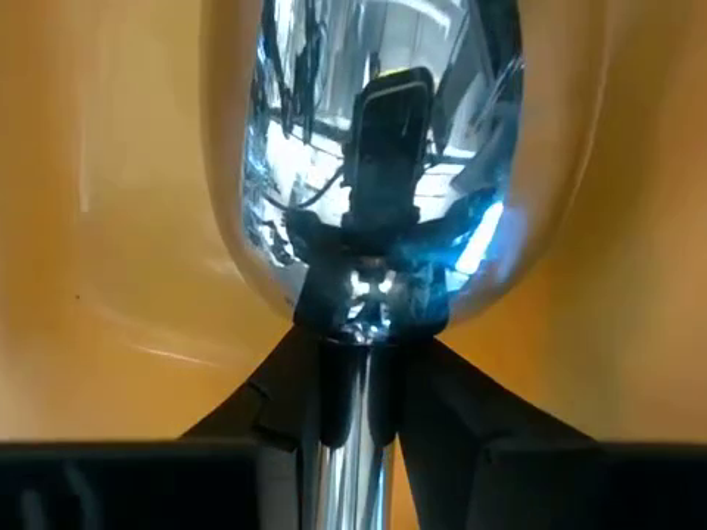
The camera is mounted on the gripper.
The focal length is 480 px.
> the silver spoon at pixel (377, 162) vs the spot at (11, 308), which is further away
the spot at (11, 308)
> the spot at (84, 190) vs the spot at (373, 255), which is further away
the spot at (84, 190)
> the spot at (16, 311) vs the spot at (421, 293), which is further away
the spot at (16, 311)
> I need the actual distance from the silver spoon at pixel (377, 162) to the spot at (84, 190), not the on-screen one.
100 mm
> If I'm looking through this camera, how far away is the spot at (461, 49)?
71 mm
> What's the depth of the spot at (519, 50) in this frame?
73 mm
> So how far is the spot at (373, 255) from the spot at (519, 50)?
37 mm
